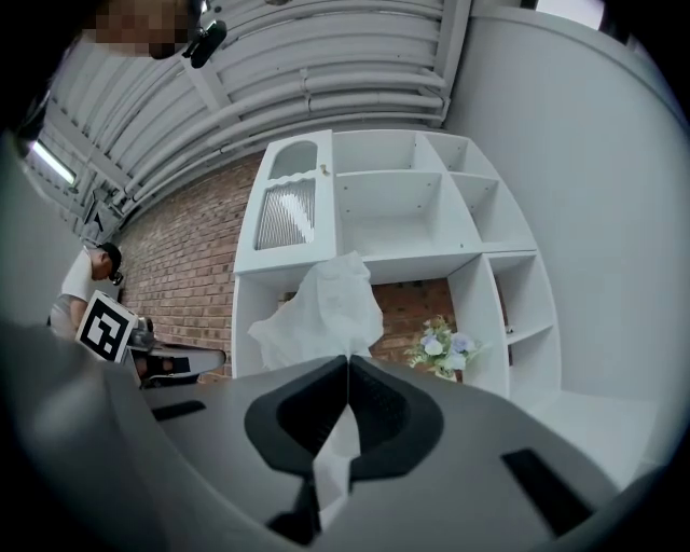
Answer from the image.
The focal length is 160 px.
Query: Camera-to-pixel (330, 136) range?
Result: 0.548 meters.
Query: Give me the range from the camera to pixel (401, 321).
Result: 0.620 meters.
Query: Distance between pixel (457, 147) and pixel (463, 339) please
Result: 0.871 meters.
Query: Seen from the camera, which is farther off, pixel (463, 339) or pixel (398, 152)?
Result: Pixel (398, 152).
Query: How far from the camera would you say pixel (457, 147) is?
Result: 0.592 meters.
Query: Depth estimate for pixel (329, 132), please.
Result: 0.561 meters.
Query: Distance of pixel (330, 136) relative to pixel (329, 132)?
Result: 0.044 meters.
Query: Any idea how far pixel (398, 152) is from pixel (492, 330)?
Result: 0.820 meters.
